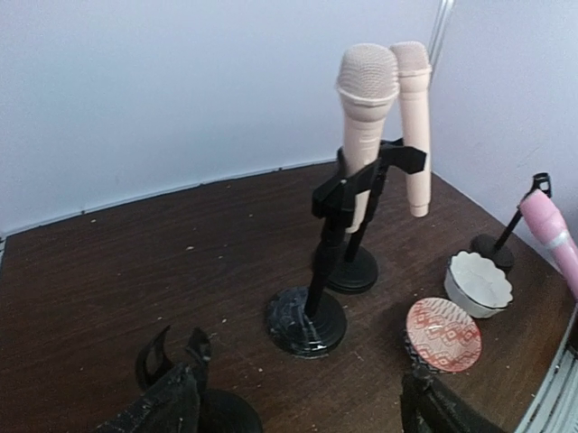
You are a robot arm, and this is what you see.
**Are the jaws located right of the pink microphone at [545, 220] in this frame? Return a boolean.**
False

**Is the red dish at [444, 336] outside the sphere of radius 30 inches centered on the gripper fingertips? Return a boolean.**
False

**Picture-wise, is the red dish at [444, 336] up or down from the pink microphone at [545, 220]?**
Down.

